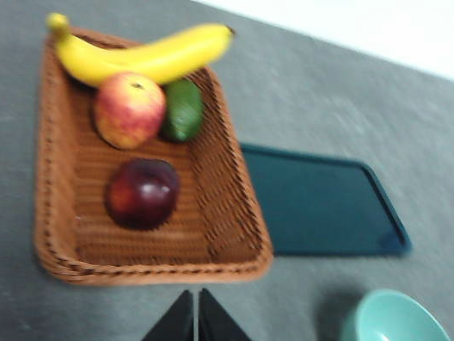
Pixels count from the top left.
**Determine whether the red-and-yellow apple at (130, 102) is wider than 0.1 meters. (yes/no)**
No

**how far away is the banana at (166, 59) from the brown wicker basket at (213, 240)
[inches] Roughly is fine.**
8 inches

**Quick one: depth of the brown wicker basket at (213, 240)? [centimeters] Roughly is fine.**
39 centimeters

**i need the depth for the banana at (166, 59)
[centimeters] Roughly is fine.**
42 centimeters

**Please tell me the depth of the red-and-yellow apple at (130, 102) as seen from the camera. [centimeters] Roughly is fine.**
37 centimeters

